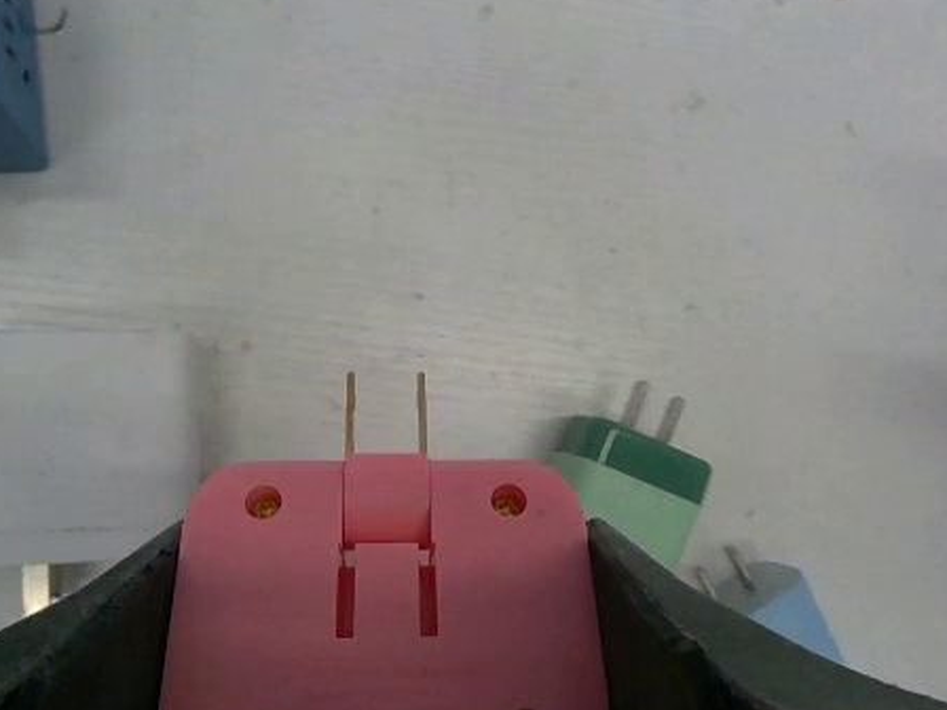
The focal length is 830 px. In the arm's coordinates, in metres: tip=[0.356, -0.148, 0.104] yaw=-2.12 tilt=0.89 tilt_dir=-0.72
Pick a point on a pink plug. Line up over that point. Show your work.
Pink plug: pixel (381, 656)
Where the gripper would land: (395, 533)
Gap right in the image ≈ -0.008 m
Gap up in the image ≈ -0.014 m
Image right, in the arm's axes = (cos(yaw), sin(yaw)) = (cos(-2.12), sin(-2.12)) = (-0.522, -0.853)
Image up, in the arm's axes = (-sin(yaw), cos(yaw)) = (0.853, -0.522)
Move = gap right × image right + gap up × image up = -0.008 × (-0.522, -0.853) + (-0.014) × (0.853, -0.522) = (-0.008, 0.014) m
Target = tip + move = (0.356, -0.148) + (-0.008, 0.014) = (0.348, -0.134) m
Length of the move = √((-0.008)² + 0.014²) = 0.016 m
Lined up before the move (within 0.02 m)? 0.016 < 0.02, so yes
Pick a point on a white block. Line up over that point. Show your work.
White block: pixel (81, 421)
Where the gripper would land: (395, 533)
Gap right in the image ≈ -0.065 m
Gap up in the image ≈ 0.020 m
Image right, in the arm's axes = (cos(yaw), sin(yaw)) = (cos(-2.12), sin(-2.12)) = (-0.522, -0.853)
Image up, in the arm's axes = (-sin(yaw), cos(yaw)) = (0.853, -0.522)
Move = gap right × image right + gap up × image up = -0.065 × (-0.522, -0.853) + 0.020 × (0.853, -0.522) = (0.051, 0.045) m
Target = tip + move = (0.356, -0.148) + (0.051, 0.045) = (0.407, -0.103) m
Length of the move = √(0.051² + 0.045²) = 0.068 m
Lined up before the move (within 0.02 m)? 0.068 ≥ 0.02, so no
